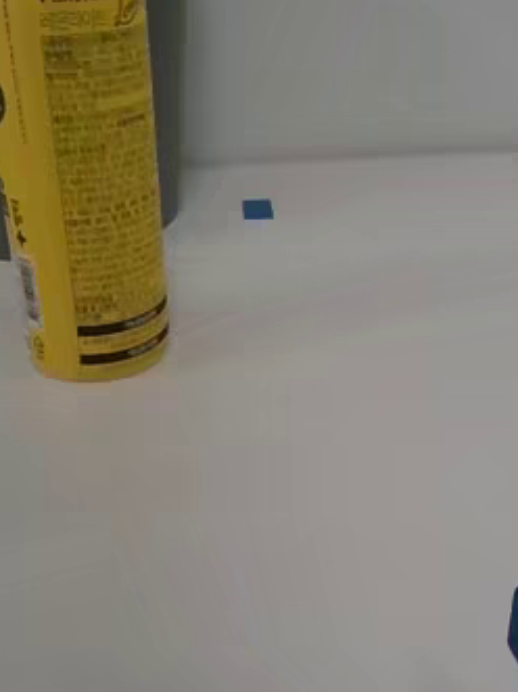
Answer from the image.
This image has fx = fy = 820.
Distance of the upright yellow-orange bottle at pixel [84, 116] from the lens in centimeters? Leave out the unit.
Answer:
29.0
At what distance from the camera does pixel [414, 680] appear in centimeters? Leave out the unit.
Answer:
21.1
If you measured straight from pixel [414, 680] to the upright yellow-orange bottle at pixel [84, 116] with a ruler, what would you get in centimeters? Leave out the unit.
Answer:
21.2
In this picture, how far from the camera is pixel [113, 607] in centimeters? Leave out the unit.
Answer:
23.2
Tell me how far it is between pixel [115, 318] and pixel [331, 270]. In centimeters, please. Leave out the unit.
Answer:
15.5
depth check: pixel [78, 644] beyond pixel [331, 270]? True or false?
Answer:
false
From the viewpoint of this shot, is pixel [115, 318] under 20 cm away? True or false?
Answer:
false
